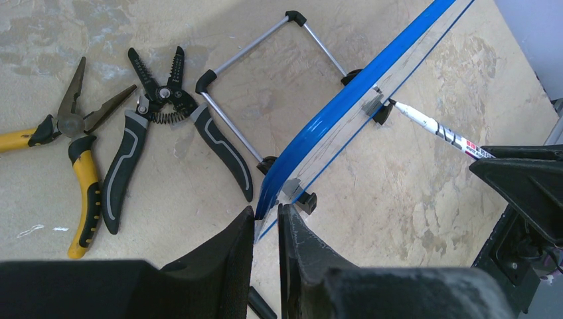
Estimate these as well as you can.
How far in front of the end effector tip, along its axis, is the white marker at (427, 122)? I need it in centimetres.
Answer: 9.2 cm
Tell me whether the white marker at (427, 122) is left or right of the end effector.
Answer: Right
